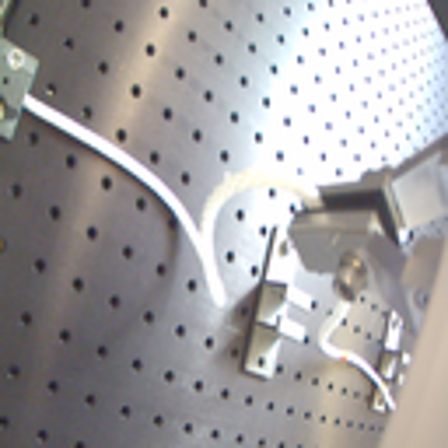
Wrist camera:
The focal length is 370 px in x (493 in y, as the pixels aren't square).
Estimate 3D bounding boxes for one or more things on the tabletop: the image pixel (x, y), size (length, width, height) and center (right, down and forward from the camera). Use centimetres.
metal bracket: [271, 323], [8.5, 3.4, 2.9], [4.5, 5.0, 27.9] cm

